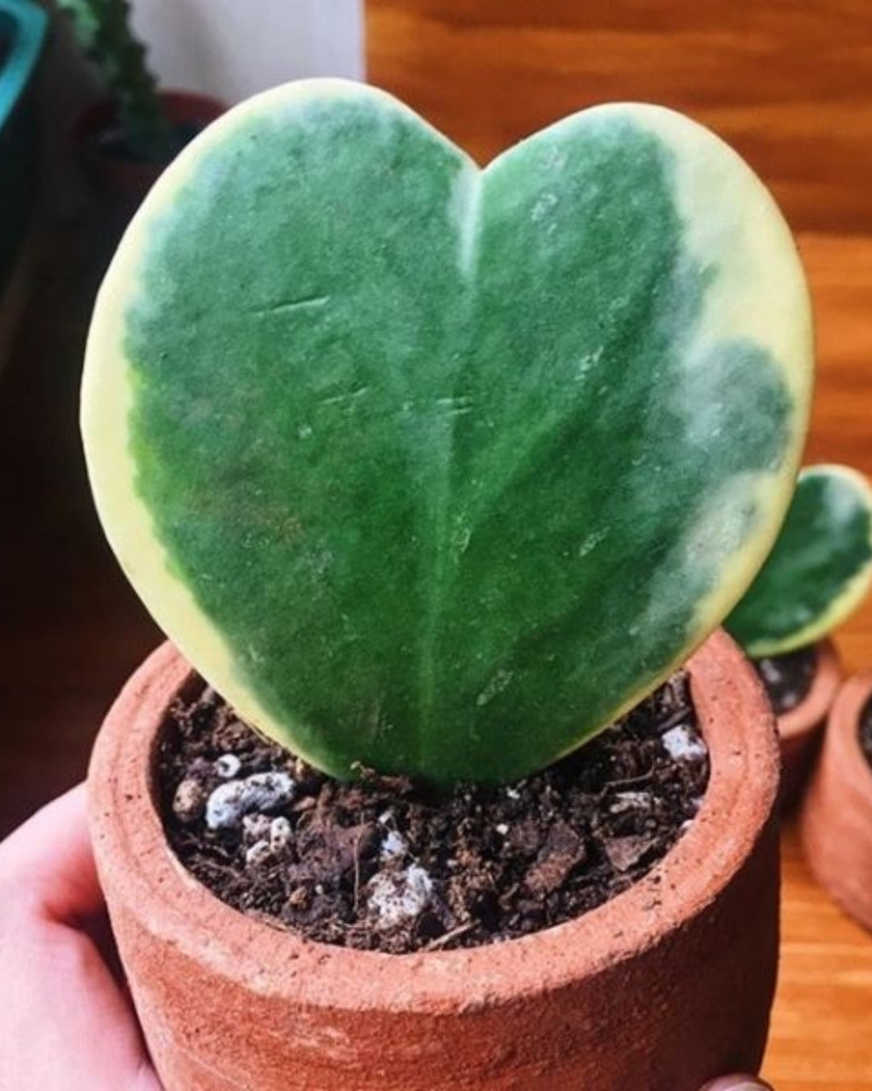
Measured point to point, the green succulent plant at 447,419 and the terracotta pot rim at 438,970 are 5.3 cm apart.
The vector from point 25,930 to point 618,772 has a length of 8.9 cm.
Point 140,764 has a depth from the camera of 24.7 cm.
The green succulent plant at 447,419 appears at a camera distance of 22.2 cm.
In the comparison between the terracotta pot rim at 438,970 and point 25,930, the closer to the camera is the terracotta pot rim at 438,970.
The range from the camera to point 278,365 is 22.1 cm.
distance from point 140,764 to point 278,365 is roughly 5.2 cm
